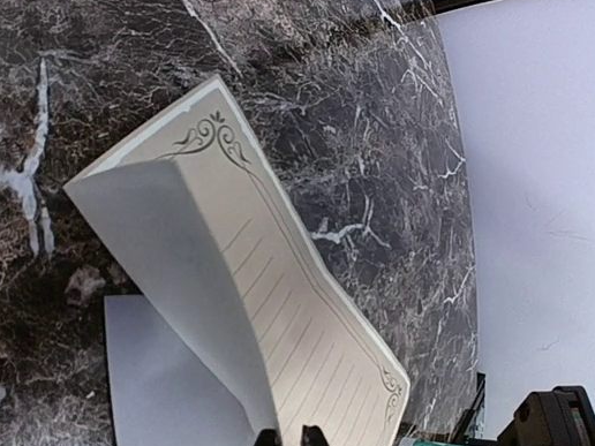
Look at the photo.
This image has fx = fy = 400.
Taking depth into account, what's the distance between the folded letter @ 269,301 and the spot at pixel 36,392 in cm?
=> about 11.8 cm
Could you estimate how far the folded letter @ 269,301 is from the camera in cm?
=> about 19.5 cm
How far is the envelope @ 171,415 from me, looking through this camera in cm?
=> about 14.5 cm
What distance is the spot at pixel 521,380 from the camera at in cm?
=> about 63.3 cm
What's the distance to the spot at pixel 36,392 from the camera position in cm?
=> about 10.4 cm
